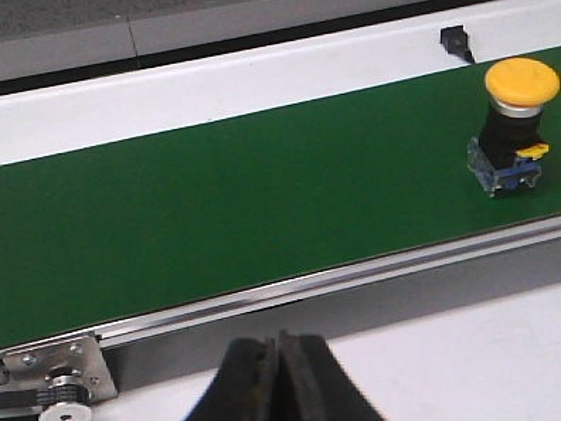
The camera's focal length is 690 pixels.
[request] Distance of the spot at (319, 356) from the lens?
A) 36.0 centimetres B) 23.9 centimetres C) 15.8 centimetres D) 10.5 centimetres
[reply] D
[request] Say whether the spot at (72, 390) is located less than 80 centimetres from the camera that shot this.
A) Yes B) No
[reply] A
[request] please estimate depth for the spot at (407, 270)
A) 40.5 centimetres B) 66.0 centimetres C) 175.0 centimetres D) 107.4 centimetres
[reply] A
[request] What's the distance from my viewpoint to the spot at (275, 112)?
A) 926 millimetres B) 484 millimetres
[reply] B
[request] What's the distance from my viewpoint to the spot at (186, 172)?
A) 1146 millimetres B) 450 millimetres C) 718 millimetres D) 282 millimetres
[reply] B
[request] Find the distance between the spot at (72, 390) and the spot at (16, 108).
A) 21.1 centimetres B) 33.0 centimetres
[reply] B
